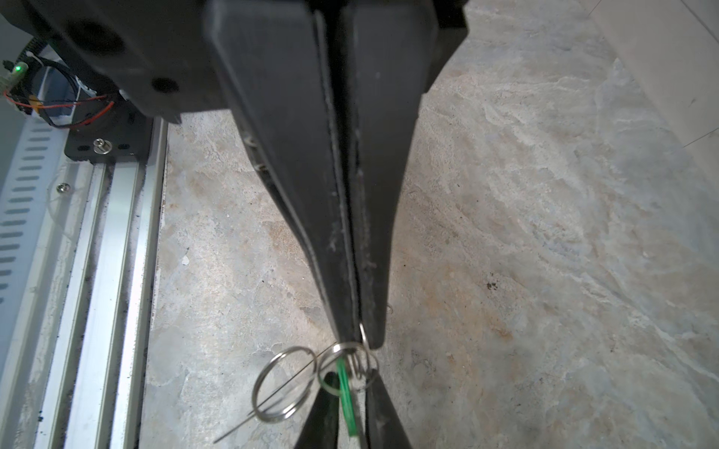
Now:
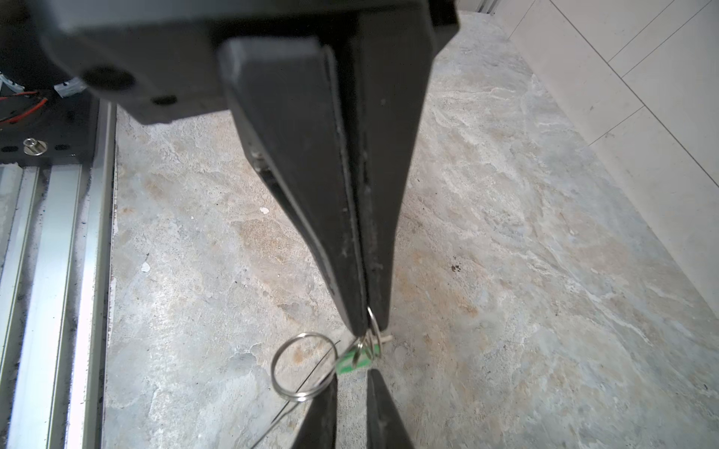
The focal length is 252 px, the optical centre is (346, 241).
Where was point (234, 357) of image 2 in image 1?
[256, 353]
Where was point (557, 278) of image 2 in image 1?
[618, 308]
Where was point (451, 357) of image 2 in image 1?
[476, 383]
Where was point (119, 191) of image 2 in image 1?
[167, 187]
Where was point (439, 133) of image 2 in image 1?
[488, 131]
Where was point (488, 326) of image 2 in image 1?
[523, 353]
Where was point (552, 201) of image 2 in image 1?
[622, 216]
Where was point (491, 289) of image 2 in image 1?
[532, 313]
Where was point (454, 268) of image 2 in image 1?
[490, 286]
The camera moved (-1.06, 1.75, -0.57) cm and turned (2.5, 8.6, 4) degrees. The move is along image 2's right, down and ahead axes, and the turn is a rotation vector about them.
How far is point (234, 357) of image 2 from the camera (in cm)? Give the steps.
Match in image 1: (256, 353)
Lens distortion: small, but non-square pixels can throw off triangulation
Estimated depth ≈ 20.6 cm
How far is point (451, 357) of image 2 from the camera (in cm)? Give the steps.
Match in image 1: (476, 383)
Lens distortion: small, but non-square pixels can throw off triangulation
Estimated depth ≈ 24.6 cm
